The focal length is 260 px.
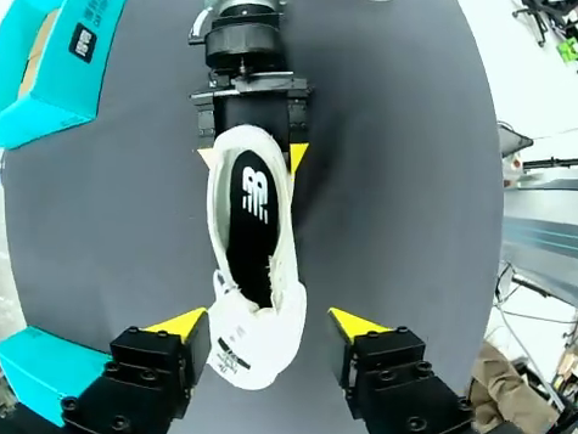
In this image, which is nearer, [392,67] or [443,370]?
[392,67]

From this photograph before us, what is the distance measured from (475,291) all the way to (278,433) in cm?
42.2

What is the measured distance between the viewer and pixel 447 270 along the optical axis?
0.33 metres

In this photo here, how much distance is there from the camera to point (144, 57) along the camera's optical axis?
0.29m

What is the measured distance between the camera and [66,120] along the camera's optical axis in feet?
0.85

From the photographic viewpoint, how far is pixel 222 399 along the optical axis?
33.4 centimetres

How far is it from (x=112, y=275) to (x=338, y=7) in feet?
1.76

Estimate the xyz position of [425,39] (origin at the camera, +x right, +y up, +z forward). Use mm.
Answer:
(229, 285, 301)

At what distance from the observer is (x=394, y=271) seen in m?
0.32

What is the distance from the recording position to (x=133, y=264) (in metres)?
0.31

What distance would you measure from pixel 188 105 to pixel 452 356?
58.7cm

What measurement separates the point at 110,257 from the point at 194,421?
334 mm

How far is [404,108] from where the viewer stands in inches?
12.15

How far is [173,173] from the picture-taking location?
30.5 cm

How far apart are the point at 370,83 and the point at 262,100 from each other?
0.492 ft

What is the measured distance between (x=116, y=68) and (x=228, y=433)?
665 mm

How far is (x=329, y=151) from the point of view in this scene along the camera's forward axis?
1.016ft

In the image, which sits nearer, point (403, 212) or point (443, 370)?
point (403, 212)

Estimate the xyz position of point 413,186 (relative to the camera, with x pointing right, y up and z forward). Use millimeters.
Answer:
(168, 40, 317)

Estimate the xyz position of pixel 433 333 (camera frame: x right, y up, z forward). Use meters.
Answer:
(0.236, -0.186, 0.336)
